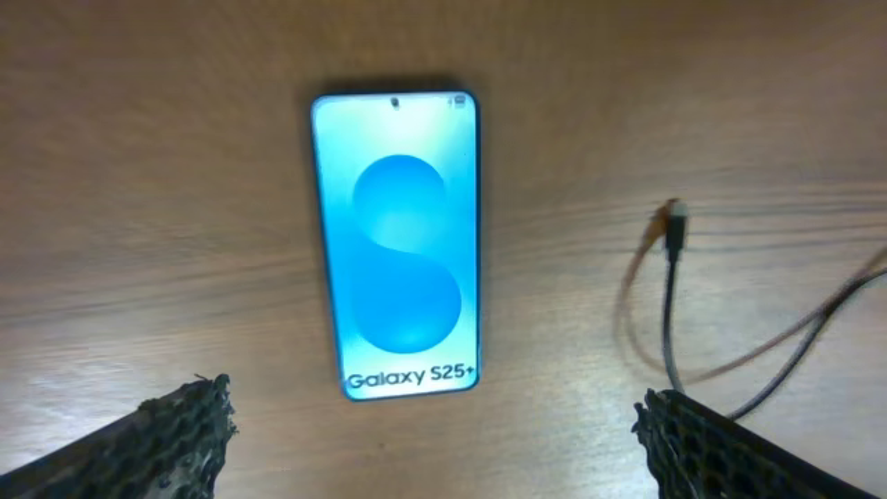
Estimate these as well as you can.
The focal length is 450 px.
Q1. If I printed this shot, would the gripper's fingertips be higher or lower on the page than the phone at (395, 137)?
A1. Lower

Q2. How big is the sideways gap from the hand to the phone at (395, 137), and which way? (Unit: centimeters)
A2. Left: 2.1 cm

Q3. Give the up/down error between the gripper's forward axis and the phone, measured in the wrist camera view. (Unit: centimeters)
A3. Up: 2.9 cm

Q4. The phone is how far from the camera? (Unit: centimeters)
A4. About 20.0 cm

